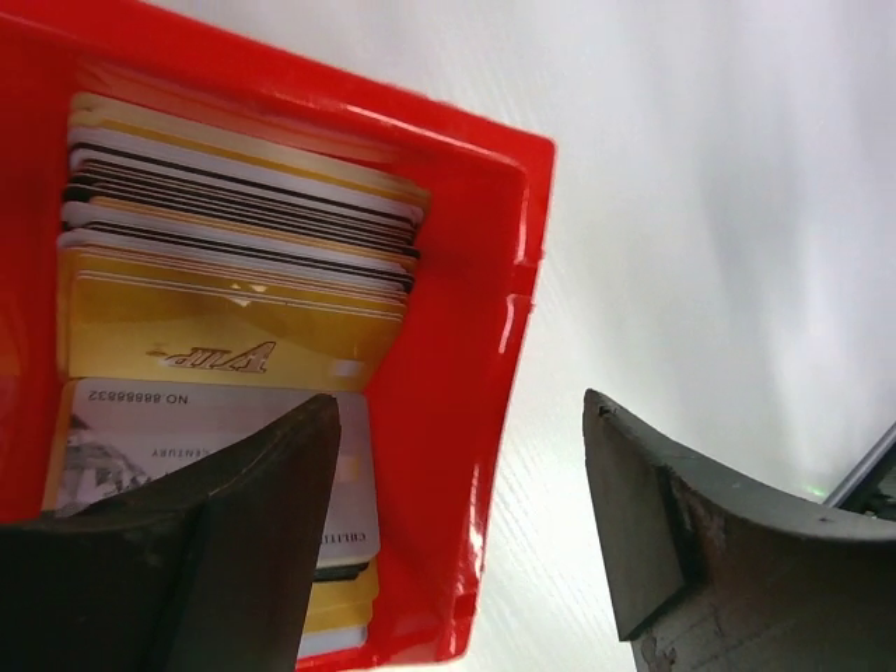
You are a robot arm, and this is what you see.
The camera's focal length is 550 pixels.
Q: Measured only along the gripper's pointing direction, how far away from the fingertips is the red box located at (440, 388)?
A: 6 mm forward.
